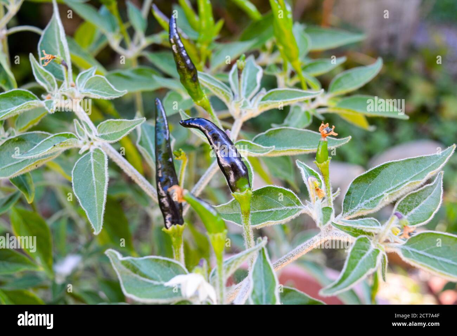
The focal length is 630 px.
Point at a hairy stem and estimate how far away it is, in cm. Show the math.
Pixel: (119, 158)
Edge pixels: (74, 104), (158, 201)
Apparent size = sqrt((158 - 74)^2 + (201 - 104)^2) = 128 px
Physical size: about 4.8 cm
Distance from the camera = focal length * physical size / apparent size = 630 * 4.8 / 128 = 23.6 cm
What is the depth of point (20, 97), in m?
0.236
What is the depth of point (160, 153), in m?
0.221
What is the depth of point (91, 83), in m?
0.240
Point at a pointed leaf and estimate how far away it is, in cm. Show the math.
Pixel: (293, 141)
Edge pixels: (252, 140), (348, 141)
Apparent size = sqrt((348 - 252)^2 + (141 - 140)^2) = 96 px
Physical size: about 3.7 cm
Distance from the camera = focal length * physical size / apparent size = 630 * 3.7 / 96 = 24.3 cm
